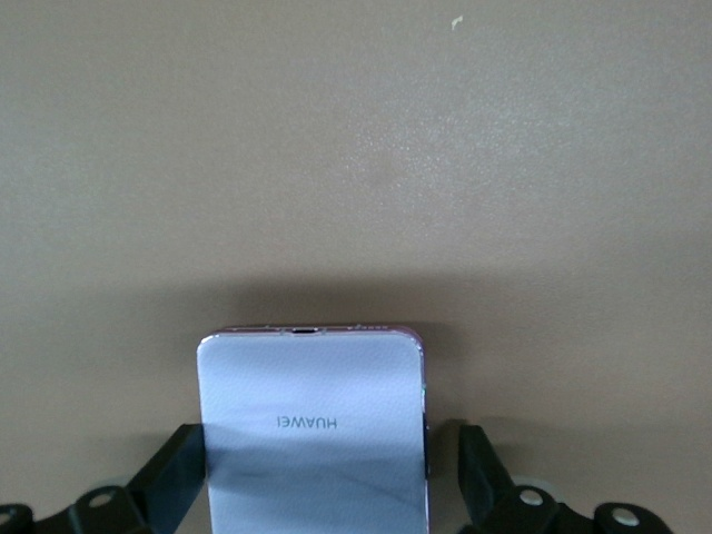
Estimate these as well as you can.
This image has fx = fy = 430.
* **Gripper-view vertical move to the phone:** up
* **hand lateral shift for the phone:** left: 0.4 cm
